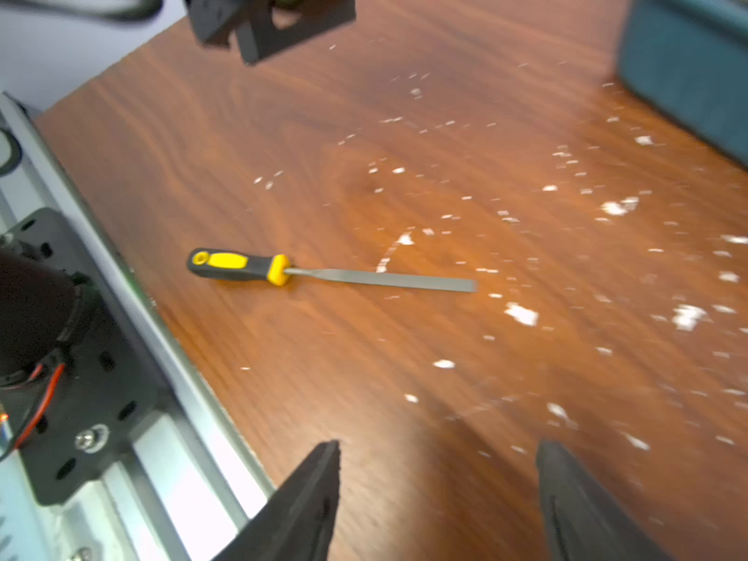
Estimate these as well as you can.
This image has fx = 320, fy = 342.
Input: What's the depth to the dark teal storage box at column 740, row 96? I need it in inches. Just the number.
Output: 6.6
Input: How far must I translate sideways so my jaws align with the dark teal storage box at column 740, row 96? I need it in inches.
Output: right: 6.8
